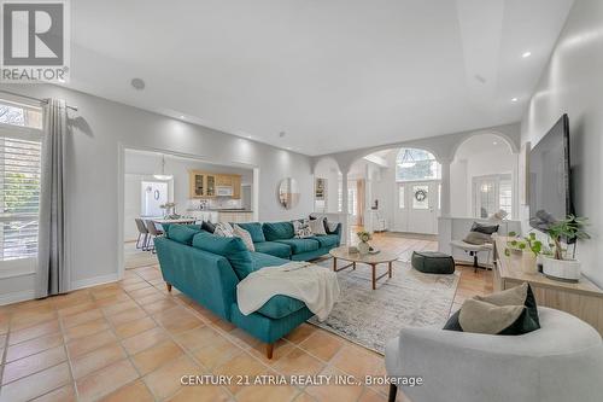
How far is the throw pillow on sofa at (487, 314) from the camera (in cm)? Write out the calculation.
Edge pixels: (460, 307), (521, 315)
Actual size ≈ 27.8 cm
Apparent size = √((521 - 460)² + (315 - 307)²) = 62 px
Focal length ≈ 230 px
Distance from the camera = focal length × actual size / apparent size = 230 × 27.8 / 62 = 103.1 cm
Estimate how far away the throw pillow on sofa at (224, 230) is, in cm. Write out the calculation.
Edge pixels: (214, 230), (233, 230)
Actual size ≈ 29.7 cm
Apparent size = 233 - 214 = 19 px
Distance from the camera = focal length × actual size / apparent size = 230 × 29.7 / 19 = 359.5 cm
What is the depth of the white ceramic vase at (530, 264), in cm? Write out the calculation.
Edge pixels: (529, 250), (529, 274)
Actual size ≈ 18.3 cm
Apparent size = 274 - 250 = 24 px
Distance from the camera = focal length × actual size / apparent size = 230 × 18.3 / 24 = 175.4 cm
